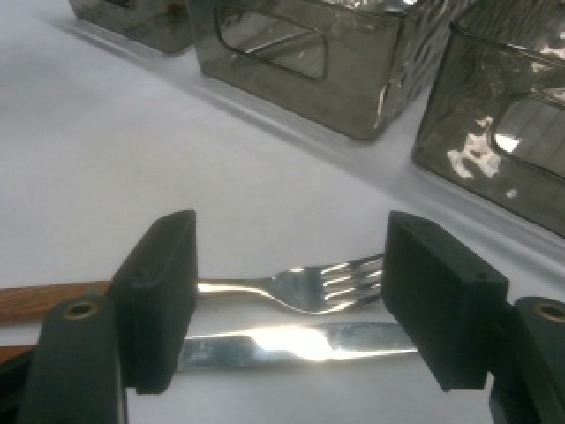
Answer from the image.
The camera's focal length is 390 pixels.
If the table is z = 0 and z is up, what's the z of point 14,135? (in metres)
approx. 0.00 m
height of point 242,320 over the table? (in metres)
approx. 0.00 m
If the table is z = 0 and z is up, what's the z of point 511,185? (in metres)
approx. 0.02 m
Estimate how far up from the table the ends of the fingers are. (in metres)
approx. 0.07 m
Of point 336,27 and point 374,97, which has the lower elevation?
point 374,97
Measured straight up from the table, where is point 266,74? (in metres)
approx. 0.02 m
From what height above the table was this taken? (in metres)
approx. 0.16 m
